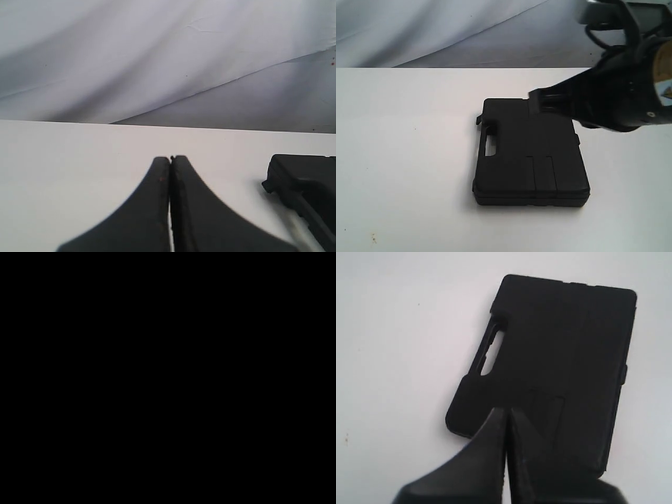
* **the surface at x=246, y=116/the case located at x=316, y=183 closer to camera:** The case located at x=316, y=183
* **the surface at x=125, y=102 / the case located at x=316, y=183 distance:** 59.5cm
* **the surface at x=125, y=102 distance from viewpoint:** 89.6cm
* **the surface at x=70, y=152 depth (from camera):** 56.6cm
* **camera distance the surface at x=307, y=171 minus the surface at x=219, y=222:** 39.4cm
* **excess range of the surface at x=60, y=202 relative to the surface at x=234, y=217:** 36.5cm
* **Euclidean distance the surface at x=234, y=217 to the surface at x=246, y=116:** 92.1cm
